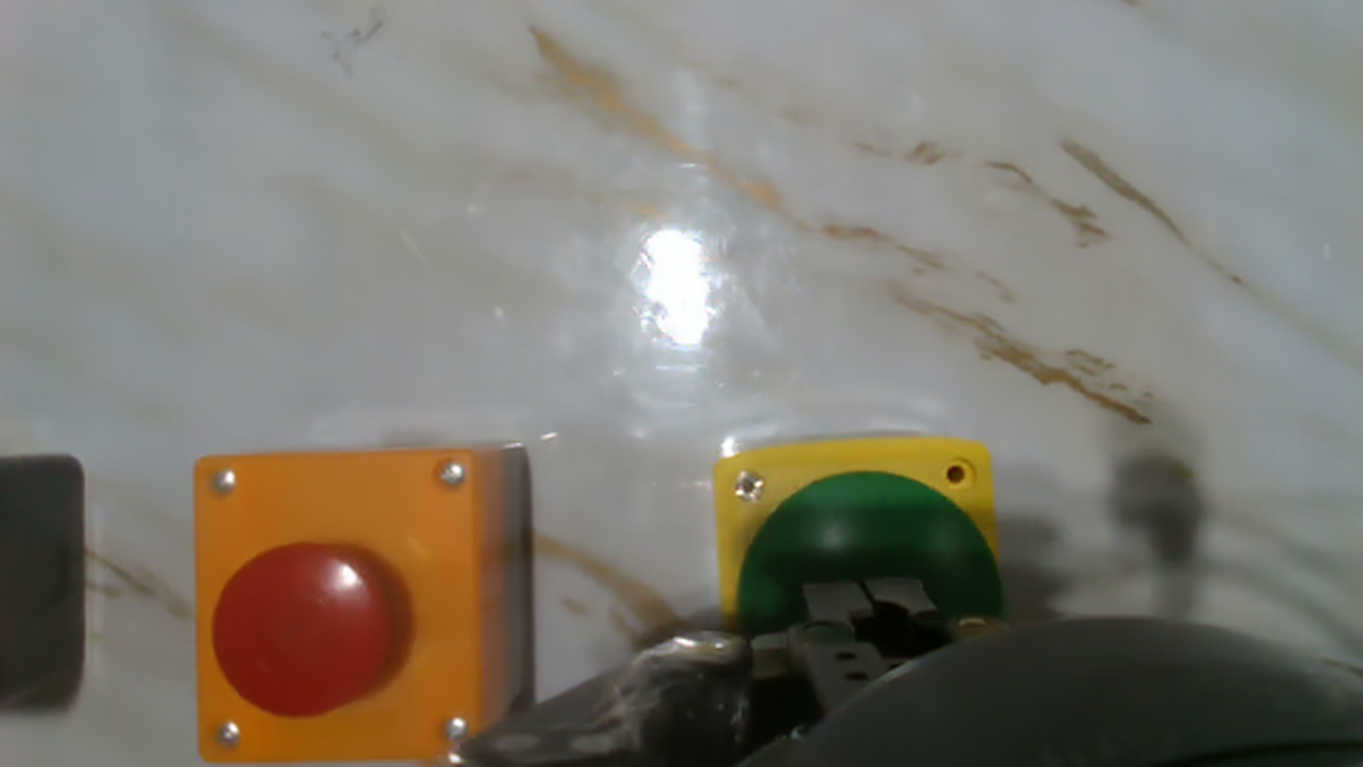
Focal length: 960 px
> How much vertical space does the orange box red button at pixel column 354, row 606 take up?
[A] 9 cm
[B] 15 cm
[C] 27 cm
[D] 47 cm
A
